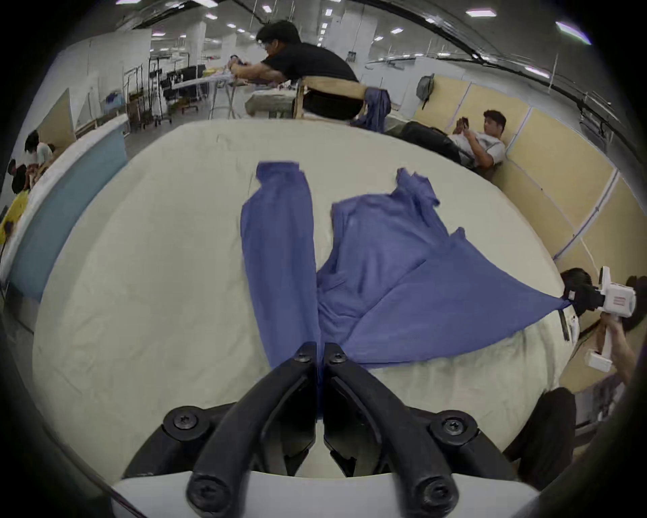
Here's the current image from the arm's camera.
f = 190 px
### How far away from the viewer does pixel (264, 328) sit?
188 millimeters

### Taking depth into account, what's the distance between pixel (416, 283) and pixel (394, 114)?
2376 millimeters

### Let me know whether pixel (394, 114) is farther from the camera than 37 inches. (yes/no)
yes

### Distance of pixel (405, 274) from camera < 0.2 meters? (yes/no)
no

